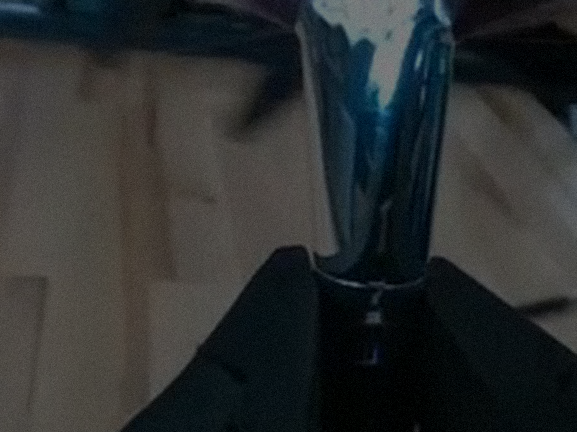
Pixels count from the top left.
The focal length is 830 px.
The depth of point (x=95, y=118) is 50cm.
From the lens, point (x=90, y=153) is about 46cm away.
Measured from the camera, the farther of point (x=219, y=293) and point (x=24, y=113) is point (x=24, y=113).
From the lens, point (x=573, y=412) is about 7cm away.
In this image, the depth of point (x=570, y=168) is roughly 55cm.
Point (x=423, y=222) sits 9cm from the camera.
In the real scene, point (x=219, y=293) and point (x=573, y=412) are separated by 31cm, point to point.
